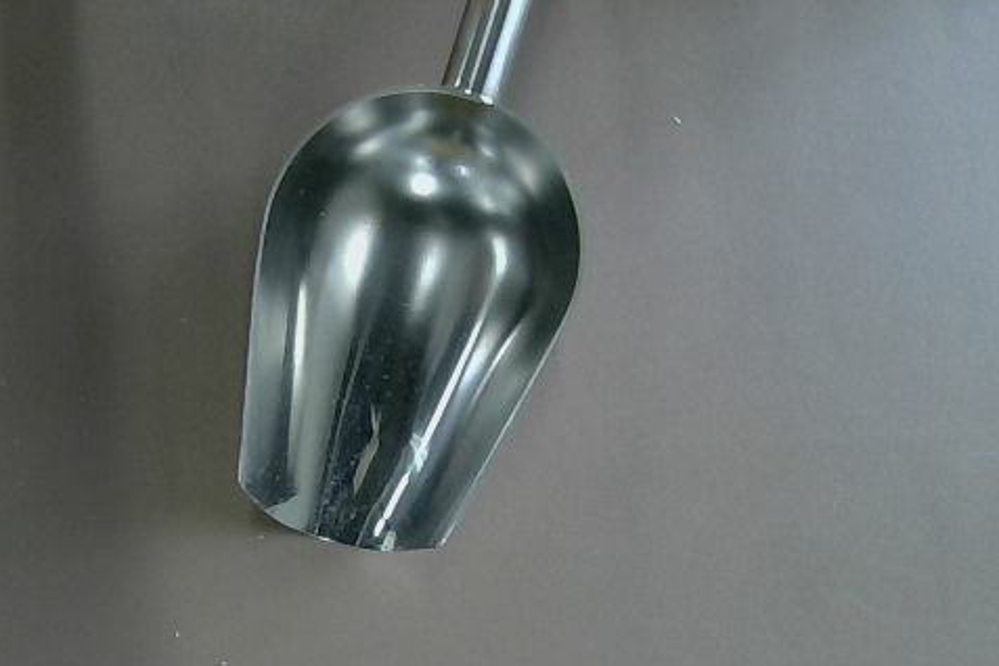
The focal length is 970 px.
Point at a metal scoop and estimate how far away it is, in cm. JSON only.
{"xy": [419, 254], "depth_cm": 30.2}
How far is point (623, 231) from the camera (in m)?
0.335
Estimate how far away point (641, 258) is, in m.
0.336
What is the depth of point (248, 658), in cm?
33.0
